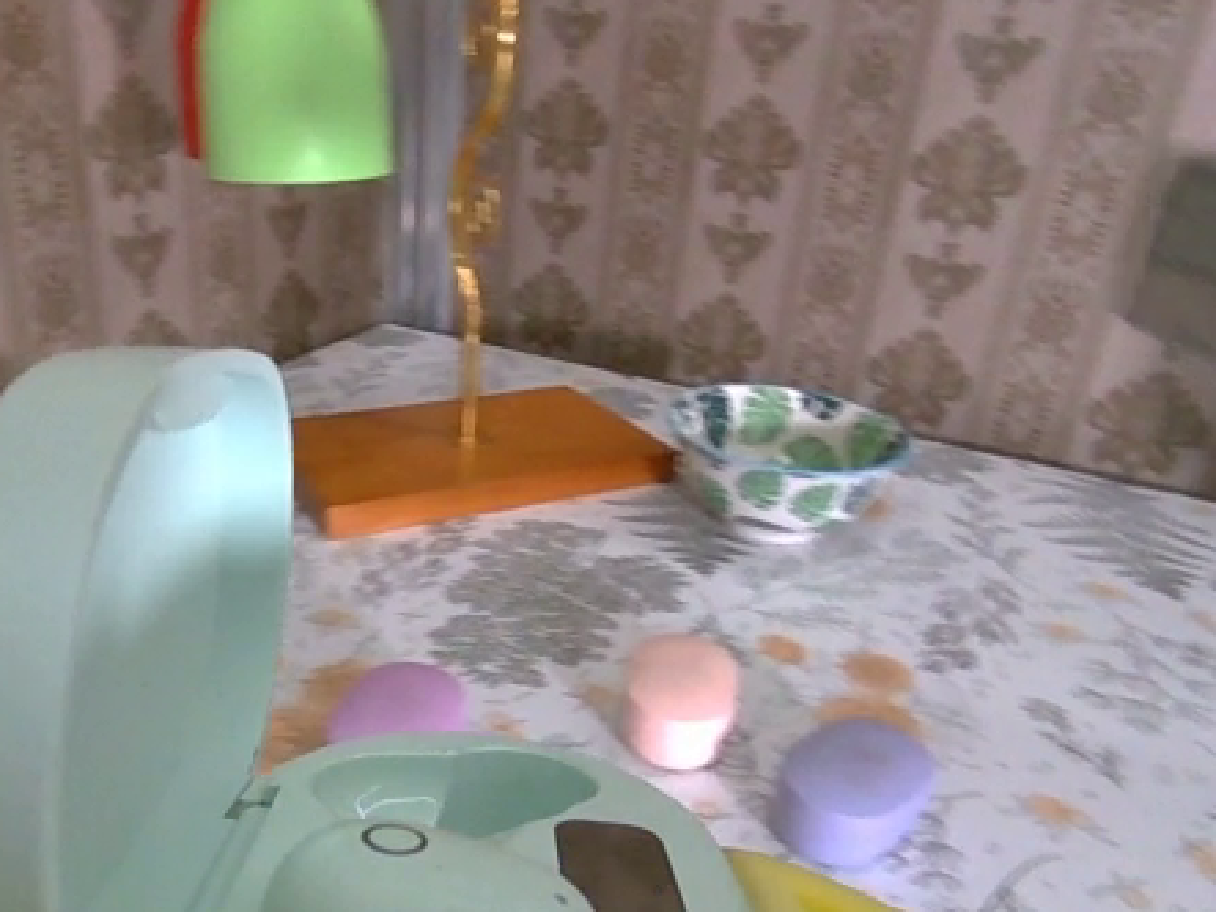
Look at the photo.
(1) Compared to 1.9 centimeters, is the pink pebble at (682, 685) wider? Write 1 for yes and 0 for no.
Solution: 1
(2) How far do you reckon the mint-green charging case at (97, 451) is from the bowl at (791, 438) (centimeters)? No need to be exact.
Solution: About 58 centimeters.
(3) The bowl — depth (centimeters)? No need to be exact.
Solution: About 59 centimeters.
